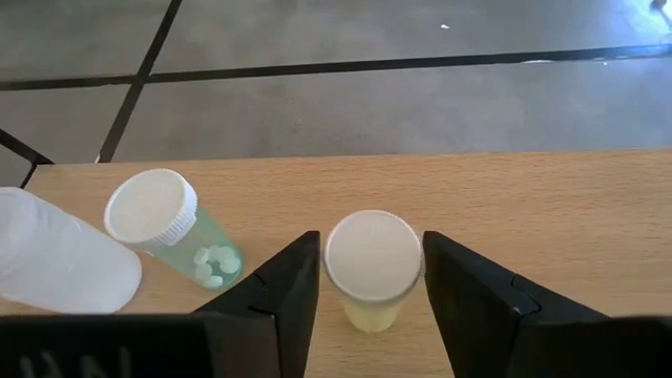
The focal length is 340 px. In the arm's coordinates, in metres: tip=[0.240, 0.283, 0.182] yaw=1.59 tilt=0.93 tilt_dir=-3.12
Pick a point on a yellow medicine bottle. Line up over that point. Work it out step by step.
Yellow medicine bottle: pixel (374, 275)
Spot straight below the gripper: (370, 251)
Offset right in the image ≈ 0.000 m
Offset up in the image ≈ -0.013 m
Image right, in the arm's axes = (cos(yaw), sin(yaw)) = (cos(1.59), sin(1.59)) = (-0.019, 1.000)
Image up, in the arm's axes = (-sin(yaw), cos(yaw)) = (-1.000, -0.019)
Move = offset right · image right + offset up · image up = 0.000 · (-0.019, 1.000) + (-0.013) · (-1.000, -0.019) = (0.013, 0.000) m
Goal = tip + move = (0.240, 0.283) + (0.013, 0.000) = (0.253, 0.283) m
Length of the move = √(0.013² + 0.000²) = 0.013 m
Already lined up (within 0.02 m)? 0.013 < 0.02, so yes
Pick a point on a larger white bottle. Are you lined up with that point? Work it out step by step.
Larger white bottle: pixel (53, 261)
Spot straight below the gripper: (370, 251)
Offset right in the image ≈ -0.110 m
Offset up in the image ≈ 0.000 m
Image right, in the arm's axes = (cos(yaw), sin(yaw)) = (cos(1.59), sin(1.59)) = (-0.019, 1.000)
Image up, in the arm's axes = (-sin(yaw), cos(yaw)) = (-1.000, -0.019)
Move = offset right · image right + offset up · image up = -0.110 · (-0.019, 1.000) + 0.000 · (-1.000, -0.019) = (0.002, -0.110) m
Goal = tip + move = (0.240, 0.283) + (0.002, -0.110) = (0.242, 0.173) m
Length of the move = √(0.002² + (-0.110)²) = 0.110 m
Lined up (within 0.02 m)? 0.110 ≥ 0.02, so no
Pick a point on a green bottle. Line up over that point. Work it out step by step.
Green bottle: pixel (172, 227)
Spot straight below the gripper: (370, 251)
Offset right in the image ≈ -0.060 m
Offset up in the image ≈ 0.003 m
Image right, in the arm's axes = (cos(yaw), sin(yaw)) = (cos(1.59), sin(1.59)) = (-0.019, 1.000)
Image up, in the arm's axes = (-sin(yaw), cos(yaw)) = (-1.000, -0.019)
Move = offset right · image right + offset up · image up = -0.060 · (-0.019, 1.000) + 0.003 · (-1.000, -0.019) = (-0.002, -0.060) m
Goal = tip + move = (0.240, 0.283) + (-0.002, -0.060) = (0.238, 0.223) m
Length of the move = √((-0.002)² + (-0.060)²) = 0.060 m
Already lined up (within 0.02 m)? 0.060 ≥ 0.02, so no
